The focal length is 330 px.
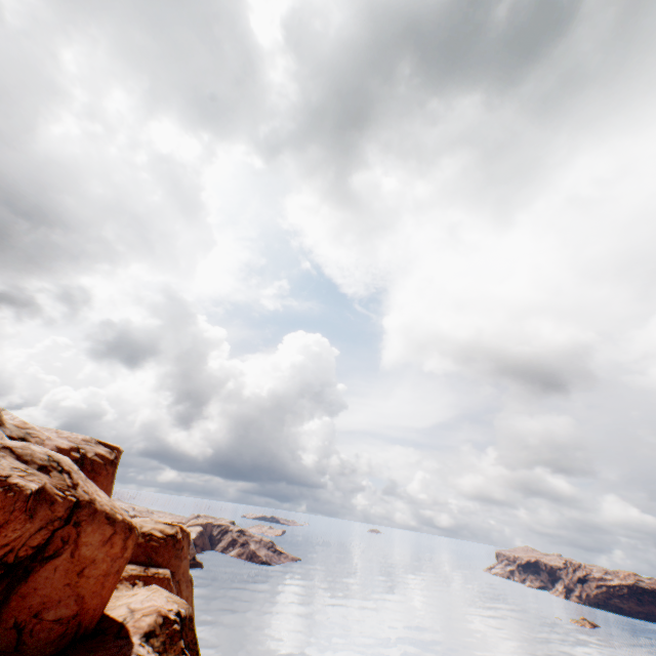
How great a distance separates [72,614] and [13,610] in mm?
4148

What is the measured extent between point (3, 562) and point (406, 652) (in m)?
79.9

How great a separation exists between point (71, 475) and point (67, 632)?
35.2 ft

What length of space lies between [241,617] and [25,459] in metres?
73.0

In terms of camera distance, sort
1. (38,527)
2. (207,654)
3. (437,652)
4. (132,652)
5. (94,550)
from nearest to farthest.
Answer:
(38,527) < (132,652) < (94,550) < (207,654) < (437,652)

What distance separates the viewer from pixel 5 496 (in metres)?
20.4

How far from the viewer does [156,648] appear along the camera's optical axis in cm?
2544

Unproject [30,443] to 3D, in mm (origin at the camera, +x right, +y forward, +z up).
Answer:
(-24029, 26469, -9305)

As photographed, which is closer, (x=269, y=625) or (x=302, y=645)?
(x=302, y=645)

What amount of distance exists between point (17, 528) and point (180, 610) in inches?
672

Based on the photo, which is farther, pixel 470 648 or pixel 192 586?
pixel 470 648

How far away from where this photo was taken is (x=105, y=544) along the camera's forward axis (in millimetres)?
26953

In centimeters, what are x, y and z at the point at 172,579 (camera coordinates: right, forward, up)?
(-2033, 4294, -3294)

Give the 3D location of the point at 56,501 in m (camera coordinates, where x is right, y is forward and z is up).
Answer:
(-19.42, 23.50, -12.45)

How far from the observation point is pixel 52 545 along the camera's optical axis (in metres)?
23.6

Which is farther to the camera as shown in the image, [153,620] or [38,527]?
[153,620]

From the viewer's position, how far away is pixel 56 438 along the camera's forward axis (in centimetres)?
3244

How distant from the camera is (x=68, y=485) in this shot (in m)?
25.7

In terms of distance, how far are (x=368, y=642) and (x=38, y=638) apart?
72369 mm

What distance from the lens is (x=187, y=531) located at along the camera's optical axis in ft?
170

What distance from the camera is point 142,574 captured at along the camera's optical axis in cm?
3947

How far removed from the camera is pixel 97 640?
2494 cm

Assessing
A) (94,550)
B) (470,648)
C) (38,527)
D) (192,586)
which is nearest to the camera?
(38,527)
